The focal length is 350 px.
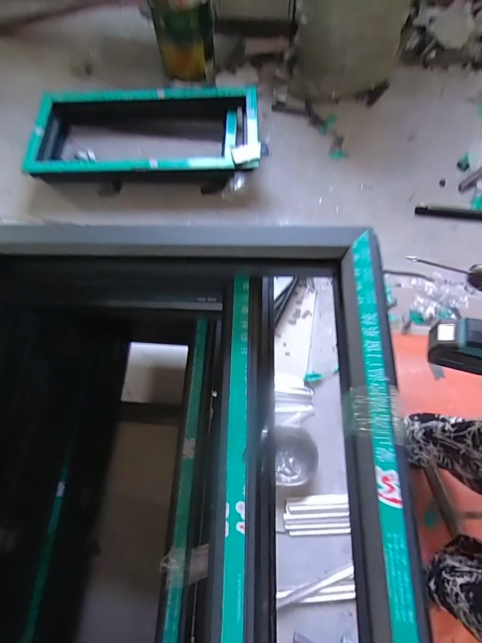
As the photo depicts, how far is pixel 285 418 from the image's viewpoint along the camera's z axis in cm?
116.0

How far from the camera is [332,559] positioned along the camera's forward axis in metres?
1.02

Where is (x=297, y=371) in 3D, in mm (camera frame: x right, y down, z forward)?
(203, 178, 1237)

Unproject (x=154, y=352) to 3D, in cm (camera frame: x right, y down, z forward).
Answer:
(-30.6, 11.0, 122.8)

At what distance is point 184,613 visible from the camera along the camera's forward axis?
0.51 metres

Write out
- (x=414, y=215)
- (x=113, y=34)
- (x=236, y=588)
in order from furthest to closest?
1. (x=113, y=34)
2. (x=414, y=215)
3. (x=236, y=588)

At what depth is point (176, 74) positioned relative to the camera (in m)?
1.94

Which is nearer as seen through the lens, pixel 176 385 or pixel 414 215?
pixel 176 385

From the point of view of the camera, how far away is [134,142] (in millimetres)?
1722

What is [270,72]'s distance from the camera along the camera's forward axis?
185.2 centimetres

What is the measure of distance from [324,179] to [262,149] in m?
0.30

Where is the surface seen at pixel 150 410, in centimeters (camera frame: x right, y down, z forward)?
(-29.7, 29.1, 113.3)

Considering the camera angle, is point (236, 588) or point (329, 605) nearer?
point (236, 588)

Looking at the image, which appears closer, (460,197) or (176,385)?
(176,385)

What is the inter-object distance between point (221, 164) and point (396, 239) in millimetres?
817

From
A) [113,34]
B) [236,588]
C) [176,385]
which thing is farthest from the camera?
[113,34]

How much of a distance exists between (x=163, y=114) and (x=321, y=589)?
78.08 inches

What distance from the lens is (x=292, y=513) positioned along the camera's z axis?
1.06 meters

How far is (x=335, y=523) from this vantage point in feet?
3.46

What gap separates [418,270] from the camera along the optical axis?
4.626 ft

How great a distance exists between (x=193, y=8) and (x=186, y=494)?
2.00m

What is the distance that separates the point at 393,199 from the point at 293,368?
90.6 cm

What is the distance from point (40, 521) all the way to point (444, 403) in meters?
1.27
